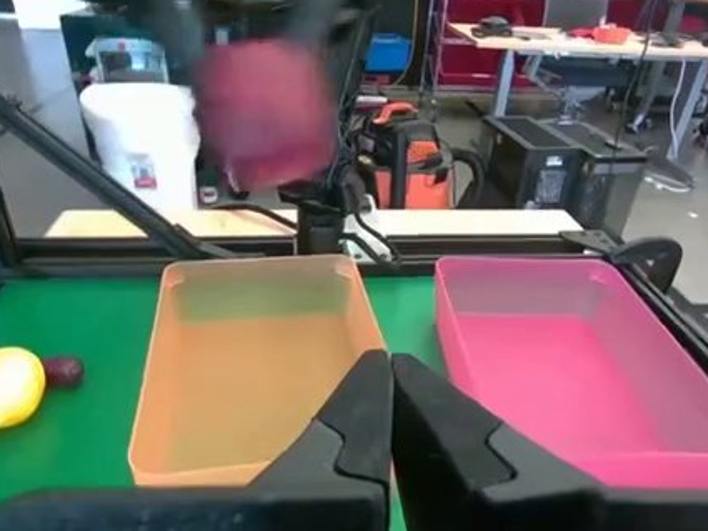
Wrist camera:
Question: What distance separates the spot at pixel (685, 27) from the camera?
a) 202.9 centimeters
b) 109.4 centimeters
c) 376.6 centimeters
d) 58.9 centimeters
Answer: c

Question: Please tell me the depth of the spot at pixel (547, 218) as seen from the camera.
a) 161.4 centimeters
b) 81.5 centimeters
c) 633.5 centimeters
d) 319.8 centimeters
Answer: b

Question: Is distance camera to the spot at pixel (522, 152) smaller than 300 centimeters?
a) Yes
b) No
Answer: a

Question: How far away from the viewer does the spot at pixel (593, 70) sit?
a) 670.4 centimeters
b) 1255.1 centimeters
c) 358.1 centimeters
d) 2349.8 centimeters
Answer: c

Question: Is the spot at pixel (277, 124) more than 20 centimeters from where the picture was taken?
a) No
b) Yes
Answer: b

